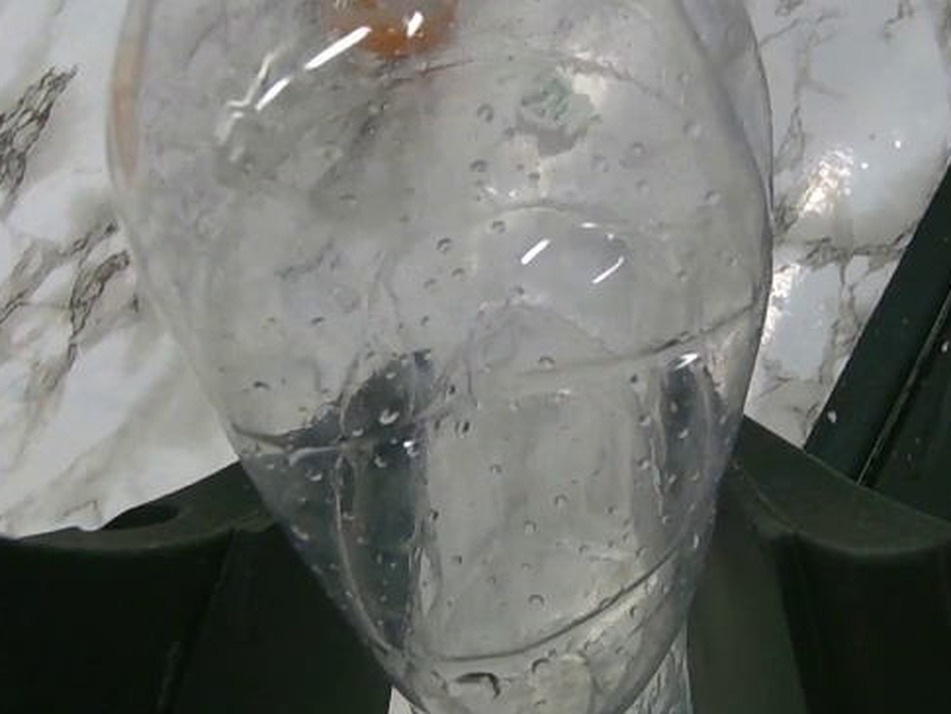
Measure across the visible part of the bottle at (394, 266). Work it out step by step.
True size ≈ 28.6 cm
Edge pixels: (139, 266), (768, 266)
Size in pixels = 768 - 139 = 629 px
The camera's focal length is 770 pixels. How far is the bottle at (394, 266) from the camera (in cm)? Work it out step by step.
Distance from the camera = focal length * true size / size in pixels = 770 * 28.6 / 629 = 35.0 cm
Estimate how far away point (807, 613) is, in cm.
5.3
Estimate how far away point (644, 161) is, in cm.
36.1
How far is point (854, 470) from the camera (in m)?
0.358
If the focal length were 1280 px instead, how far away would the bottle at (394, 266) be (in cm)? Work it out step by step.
Distance from the camera = focal length * true size / size in pixels = 1280 * 28.6 / 629 = 58.2 cm
